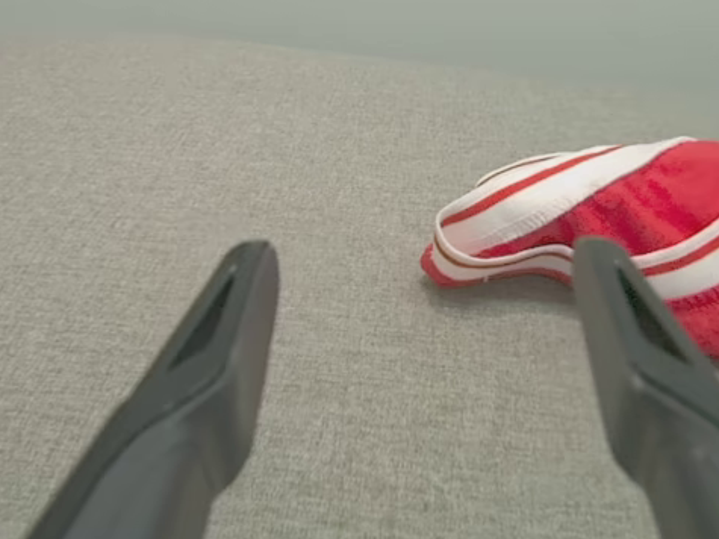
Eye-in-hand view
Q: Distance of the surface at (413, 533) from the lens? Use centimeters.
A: About 20.3 cm from the camera.
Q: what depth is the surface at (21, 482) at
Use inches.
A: I'd say 8.4 in.
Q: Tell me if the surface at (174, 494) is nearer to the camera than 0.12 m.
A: yes
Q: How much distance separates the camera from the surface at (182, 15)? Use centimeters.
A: Close to 76.1 cm.
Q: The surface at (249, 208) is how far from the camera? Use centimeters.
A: It's about 30.7 cm away.
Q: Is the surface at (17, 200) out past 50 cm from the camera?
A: no
